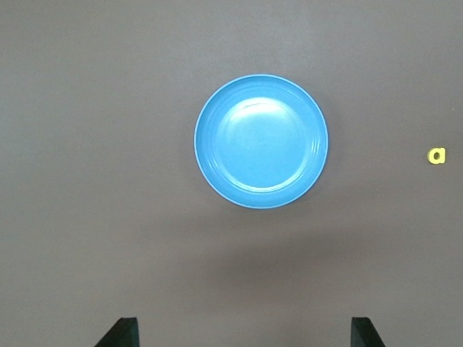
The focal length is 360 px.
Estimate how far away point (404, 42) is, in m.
0.525
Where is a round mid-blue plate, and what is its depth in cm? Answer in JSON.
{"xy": [260, 140], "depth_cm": 54.9}
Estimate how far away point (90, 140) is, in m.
0.554
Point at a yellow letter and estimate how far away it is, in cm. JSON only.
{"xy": [436, 156], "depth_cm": 55.8}
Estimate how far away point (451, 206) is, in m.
0.574
